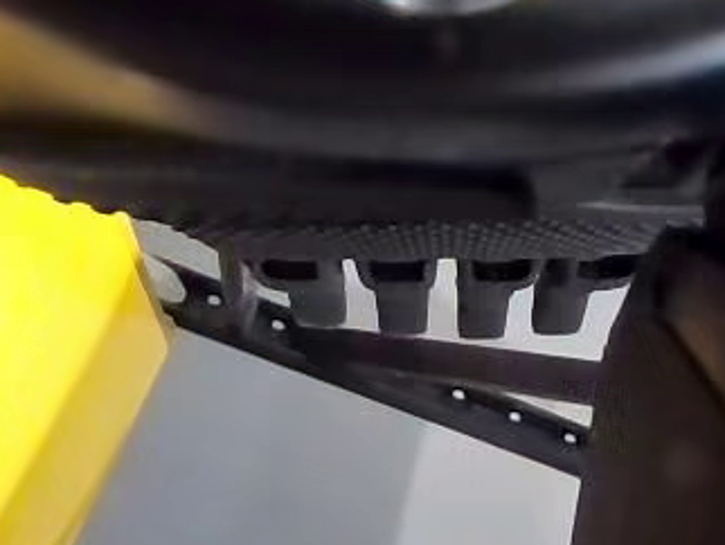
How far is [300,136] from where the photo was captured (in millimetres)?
56

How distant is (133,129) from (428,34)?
0.025 m

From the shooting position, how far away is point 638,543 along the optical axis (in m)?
0.057

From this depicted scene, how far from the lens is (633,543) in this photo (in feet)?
0.189

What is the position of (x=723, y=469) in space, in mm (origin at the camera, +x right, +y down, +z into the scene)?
(28, 15, 48)

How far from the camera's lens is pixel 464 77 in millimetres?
51

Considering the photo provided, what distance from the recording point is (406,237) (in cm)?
8.0

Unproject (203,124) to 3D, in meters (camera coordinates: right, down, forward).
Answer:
(-0.012, -0.011, 0.057)

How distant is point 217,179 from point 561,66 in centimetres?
3.0

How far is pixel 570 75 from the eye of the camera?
0.162ft

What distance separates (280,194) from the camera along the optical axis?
6.4cm

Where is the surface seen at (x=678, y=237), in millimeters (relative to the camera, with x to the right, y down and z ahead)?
(30, -3, 62)

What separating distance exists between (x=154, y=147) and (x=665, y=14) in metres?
0.040

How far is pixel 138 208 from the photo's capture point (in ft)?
0.231

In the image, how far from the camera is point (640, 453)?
0.191 ft
